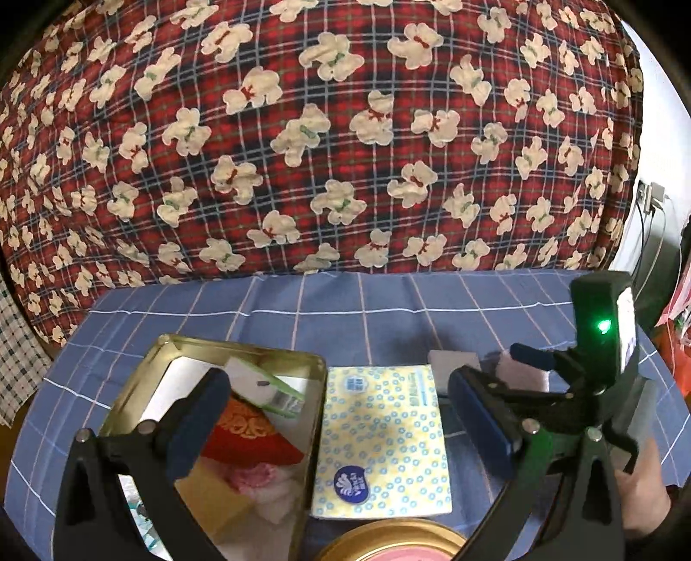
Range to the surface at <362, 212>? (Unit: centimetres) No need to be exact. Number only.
37
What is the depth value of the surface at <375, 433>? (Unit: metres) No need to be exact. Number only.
0.17
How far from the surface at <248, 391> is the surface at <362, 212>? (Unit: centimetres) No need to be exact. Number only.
29
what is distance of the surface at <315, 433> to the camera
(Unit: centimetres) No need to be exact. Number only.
17
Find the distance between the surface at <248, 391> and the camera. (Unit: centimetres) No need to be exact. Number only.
18
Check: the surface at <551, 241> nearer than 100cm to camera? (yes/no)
yes
